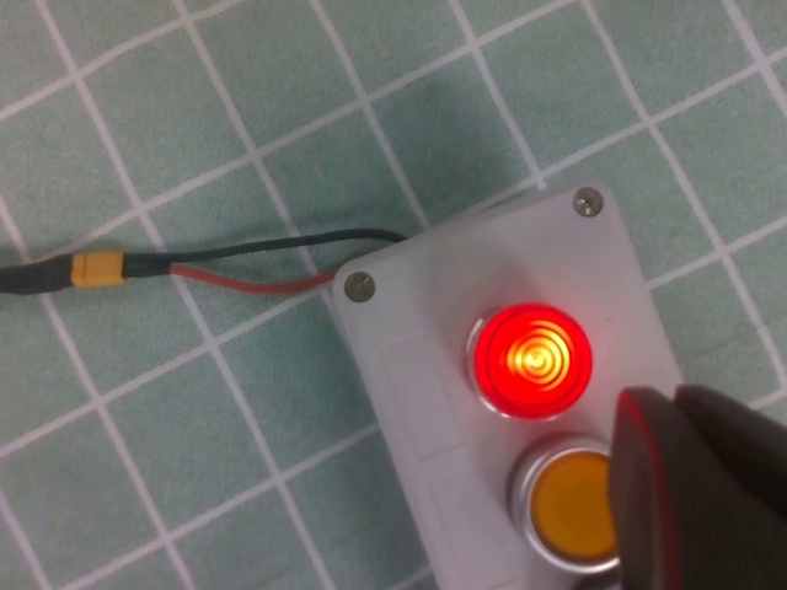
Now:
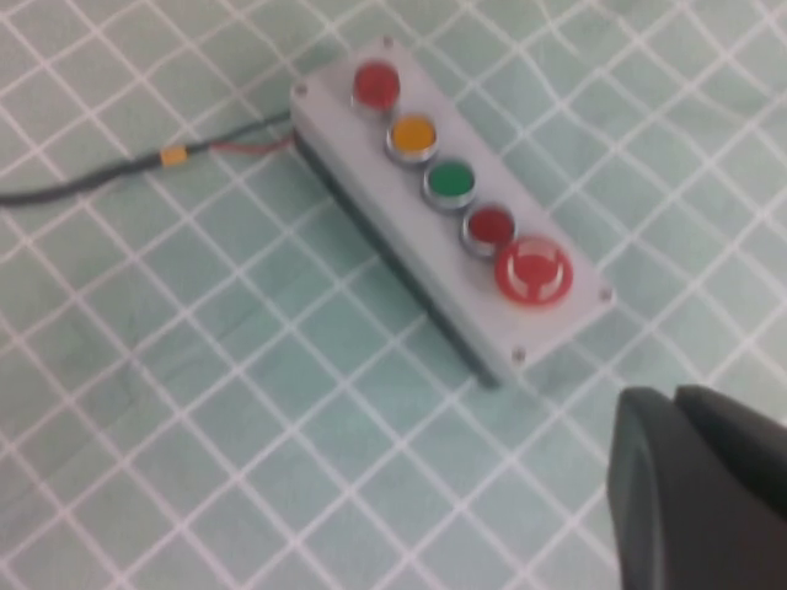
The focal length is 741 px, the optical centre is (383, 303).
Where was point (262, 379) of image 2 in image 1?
out of view
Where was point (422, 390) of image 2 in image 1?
out of view
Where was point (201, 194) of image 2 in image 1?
[135, 358]
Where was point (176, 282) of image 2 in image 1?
[49, 527]
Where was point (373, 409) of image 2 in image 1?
out of view
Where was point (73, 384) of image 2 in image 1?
out of view
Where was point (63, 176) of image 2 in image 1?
out of view
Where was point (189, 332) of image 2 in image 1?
out of view
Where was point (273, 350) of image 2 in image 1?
out of view
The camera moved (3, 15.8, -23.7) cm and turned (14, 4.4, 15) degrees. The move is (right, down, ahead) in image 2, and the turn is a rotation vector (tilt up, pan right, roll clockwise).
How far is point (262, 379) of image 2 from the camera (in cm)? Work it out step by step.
In image 1: out of view, so can't triangulate
Estimated depth ~ 41.6 cm
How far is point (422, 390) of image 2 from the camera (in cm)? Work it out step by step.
In image 1: out of view, so can't triangulate
Estimated depth ~ 41.8 cm
